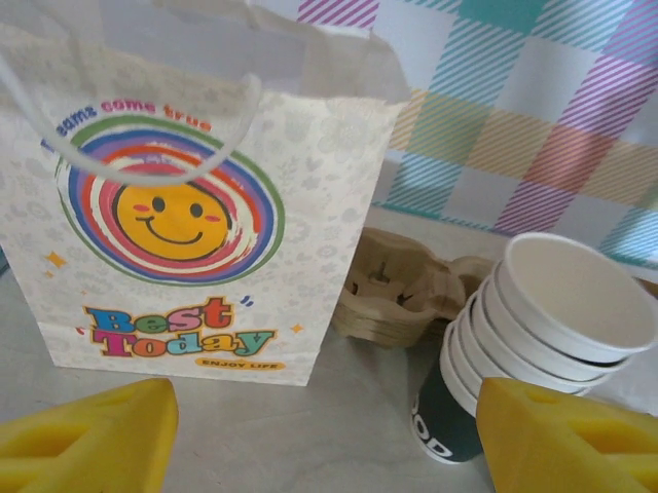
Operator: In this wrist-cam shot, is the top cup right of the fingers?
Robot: Yes.
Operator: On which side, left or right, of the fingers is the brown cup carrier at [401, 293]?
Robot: Right.
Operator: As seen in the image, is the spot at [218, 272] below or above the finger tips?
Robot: Above.
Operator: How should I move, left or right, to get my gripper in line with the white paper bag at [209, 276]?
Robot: Left.
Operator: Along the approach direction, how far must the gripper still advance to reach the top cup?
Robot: Approx. 153 millimeters.
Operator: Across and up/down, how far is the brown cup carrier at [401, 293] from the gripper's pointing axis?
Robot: 79 millimeters to the right and 148 millimeters down.
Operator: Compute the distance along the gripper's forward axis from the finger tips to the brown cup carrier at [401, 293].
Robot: Approx. 279 millimeters.
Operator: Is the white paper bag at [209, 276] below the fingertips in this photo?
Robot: No.
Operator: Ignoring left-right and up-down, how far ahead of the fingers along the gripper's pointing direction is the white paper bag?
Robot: Approx. 147 millimeters.
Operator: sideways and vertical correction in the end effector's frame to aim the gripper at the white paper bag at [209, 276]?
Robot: 70 millimeters to the left and 52 millimeters down.
